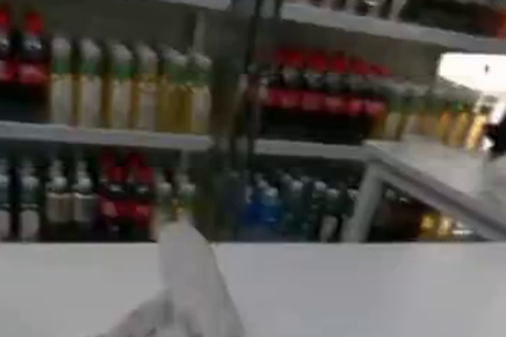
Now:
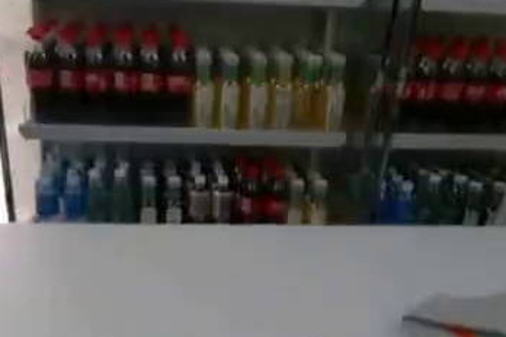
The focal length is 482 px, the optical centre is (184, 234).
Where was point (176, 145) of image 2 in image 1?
[33, 142]
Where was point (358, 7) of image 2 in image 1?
[222, 11]
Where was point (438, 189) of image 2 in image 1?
[300, 195]
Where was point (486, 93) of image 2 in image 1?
[342, 106]
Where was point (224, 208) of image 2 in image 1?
[86, 211]
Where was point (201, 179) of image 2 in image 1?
[60, 180]
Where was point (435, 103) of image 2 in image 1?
[297, 112]
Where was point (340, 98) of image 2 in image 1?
[206, 101]
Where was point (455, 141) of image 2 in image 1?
[315, 150]
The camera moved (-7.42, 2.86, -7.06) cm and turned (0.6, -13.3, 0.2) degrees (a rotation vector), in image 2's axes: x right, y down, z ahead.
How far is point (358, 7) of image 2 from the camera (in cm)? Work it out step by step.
In image 1: (222, 11)
Lens distortion: small
Without the rotation = (222, 11) rotated by (-0.6, 13.3, -0.2) degrees = (338, 7)
Shift in x = 338 - 358 = -20 px
Pixels from centre = 338 - 184 = 154 px
Depth = (focal length · move right - pixels from centre · move ahead) / shift = (482 · (-7.42) - 154 · (-7.06)) / (-20) = (-3576.44 - (-1087.24)) / (-20) = -2489.2 / (-20) = 124.5 cm
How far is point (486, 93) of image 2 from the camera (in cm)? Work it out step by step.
In image 1: (342, 106)
Lens distortion: small
Without the rotation = (342, 106) rotated by (-0.6, 13.3, -0.2) degrees = (478, 96)
Shift in x = 478 - 486 = -8 px, too small to triangulate
Depth ≈ 132.3 cm
